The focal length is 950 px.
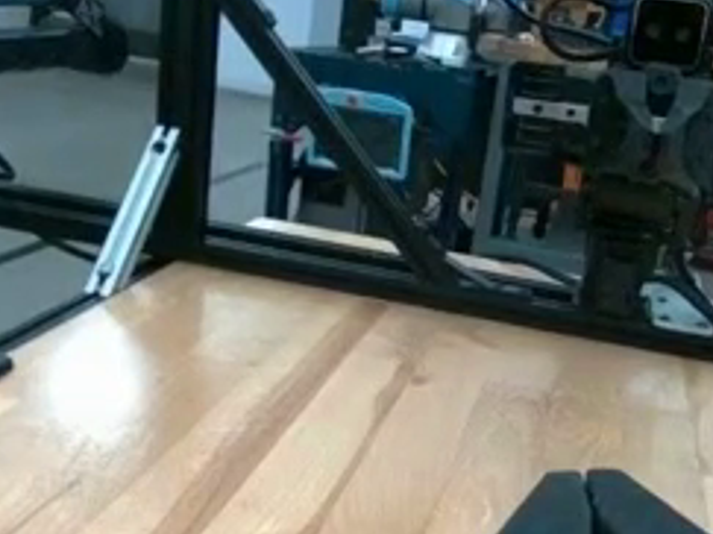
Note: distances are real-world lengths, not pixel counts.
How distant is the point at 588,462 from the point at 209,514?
0.215m

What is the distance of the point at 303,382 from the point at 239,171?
2.903 metres

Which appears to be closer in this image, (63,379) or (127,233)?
(63,379)

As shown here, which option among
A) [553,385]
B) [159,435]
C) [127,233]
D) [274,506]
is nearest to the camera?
[274,506]

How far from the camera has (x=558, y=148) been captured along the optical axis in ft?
1.948

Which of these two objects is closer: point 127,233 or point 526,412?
point 526,412

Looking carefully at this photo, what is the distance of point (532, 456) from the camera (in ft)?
1.702

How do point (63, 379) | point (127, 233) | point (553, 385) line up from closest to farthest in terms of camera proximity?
point (63, 379)
point (553, 385)
point (127, 233)

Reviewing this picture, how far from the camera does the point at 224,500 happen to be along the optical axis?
1.466 feet

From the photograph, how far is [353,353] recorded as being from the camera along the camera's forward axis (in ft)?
2.112

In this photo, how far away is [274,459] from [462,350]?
220 millimetres

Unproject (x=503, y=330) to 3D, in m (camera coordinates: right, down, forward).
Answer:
(0.114, 0.049, 0.723)

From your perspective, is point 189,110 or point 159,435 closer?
point 159,435

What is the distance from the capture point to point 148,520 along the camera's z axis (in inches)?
16.76

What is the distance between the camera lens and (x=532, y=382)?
624mm

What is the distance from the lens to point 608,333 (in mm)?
719

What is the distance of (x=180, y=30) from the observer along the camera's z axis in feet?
2.455

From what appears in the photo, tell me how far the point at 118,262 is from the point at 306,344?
0.165 m

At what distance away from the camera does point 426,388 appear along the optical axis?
23.46 inches

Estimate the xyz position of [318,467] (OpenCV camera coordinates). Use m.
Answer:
(-0.018, 0.103, 0.486)

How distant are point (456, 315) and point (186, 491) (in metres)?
0.336

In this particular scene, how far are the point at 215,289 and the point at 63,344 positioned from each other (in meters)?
0.158

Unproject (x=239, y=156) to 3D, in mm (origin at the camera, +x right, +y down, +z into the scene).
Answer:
(-401, -382, 3501)
